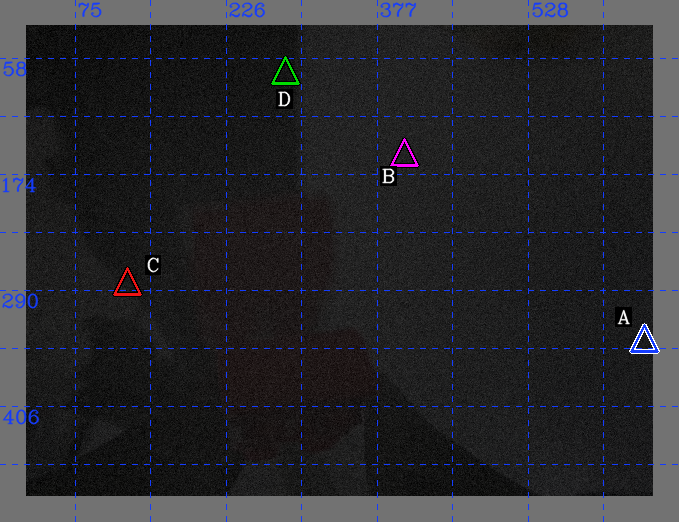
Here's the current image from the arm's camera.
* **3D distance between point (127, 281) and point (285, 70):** 0.084 m
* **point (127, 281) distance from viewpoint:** 0.198 m
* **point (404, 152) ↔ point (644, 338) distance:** 0.236 m
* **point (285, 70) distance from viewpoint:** 0.193 m
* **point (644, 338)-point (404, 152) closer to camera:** point (644, 338)
